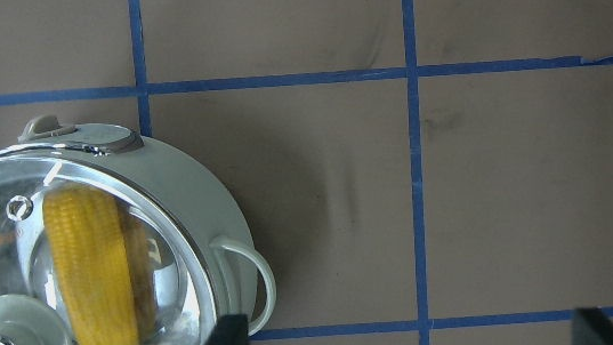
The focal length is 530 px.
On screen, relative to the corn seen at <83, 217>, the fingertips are lower.
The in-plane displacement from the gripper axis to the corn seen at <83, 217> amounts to 22.3 centimetres to the left and 3.0 centimetres down.
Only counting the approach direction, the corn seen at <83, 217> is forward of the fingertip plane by 23.1 centimetres.
